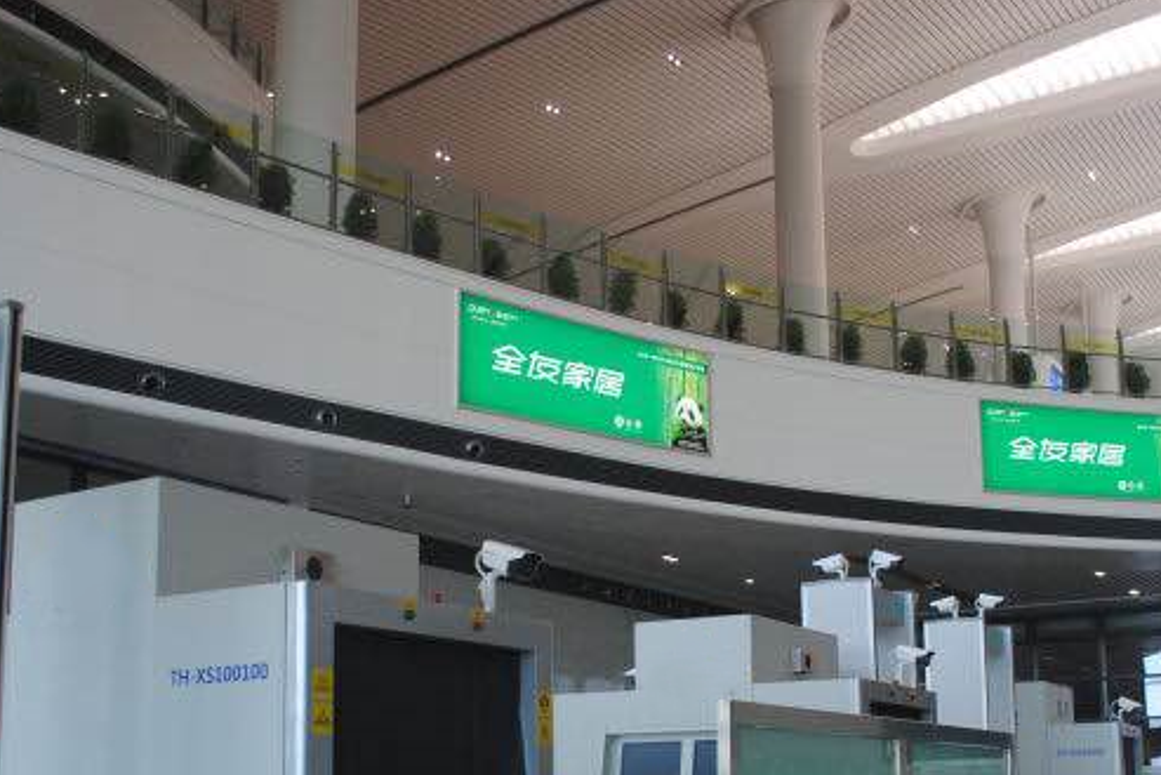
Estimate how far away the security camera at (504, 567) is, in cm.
655.5
